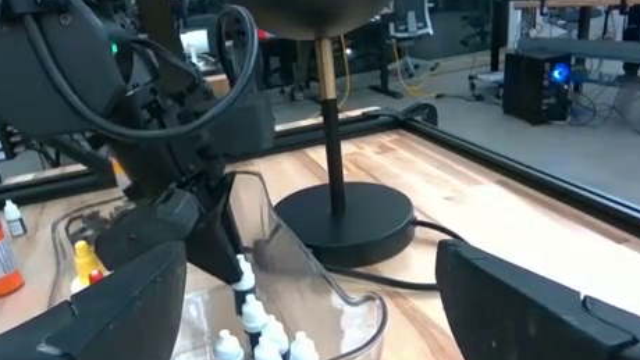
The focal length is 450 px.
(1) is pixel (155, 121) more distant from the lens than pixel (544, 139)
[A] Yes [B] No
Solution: [B]
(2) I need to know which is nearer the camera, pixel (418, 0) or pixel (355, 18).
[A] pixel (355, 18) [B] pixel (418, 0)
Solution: [A]
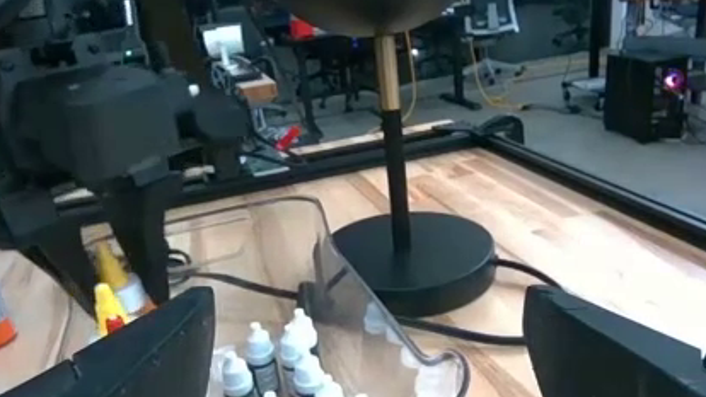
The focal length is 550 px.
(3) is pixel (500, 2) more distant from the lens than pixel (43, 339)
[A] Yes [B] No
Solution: [A]
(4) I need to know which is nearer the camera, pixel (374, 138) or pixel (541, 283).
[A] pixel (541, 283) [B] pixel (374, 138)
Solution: [A]
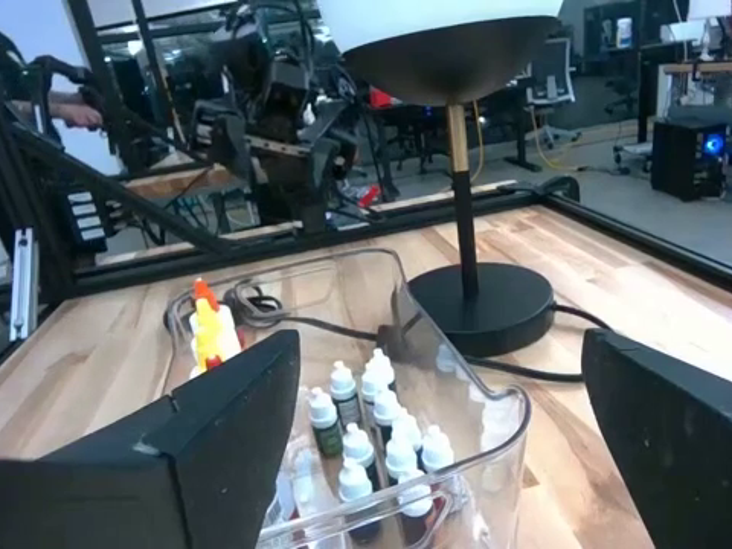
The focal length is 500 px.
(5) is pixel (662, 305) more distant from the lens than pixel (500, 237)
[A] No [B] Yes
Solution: [A]
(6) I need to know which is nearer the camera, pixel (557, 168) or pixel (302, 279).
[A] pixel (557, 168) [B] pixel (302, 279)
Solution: [B]
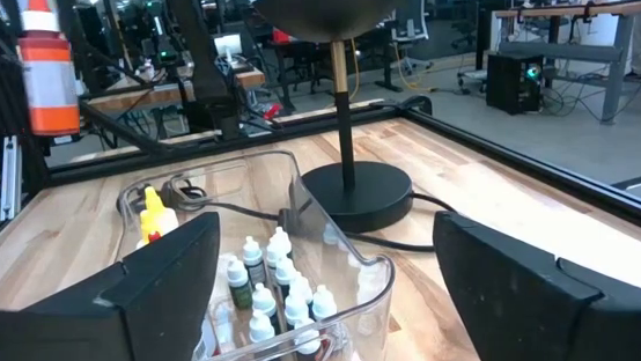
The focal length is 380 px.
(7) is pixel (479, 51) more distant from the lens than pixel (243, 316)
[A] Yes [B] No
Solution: [A]
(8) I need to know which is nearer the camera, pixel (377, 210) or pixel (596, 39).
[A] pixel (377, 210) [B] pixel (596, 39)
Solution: [A]
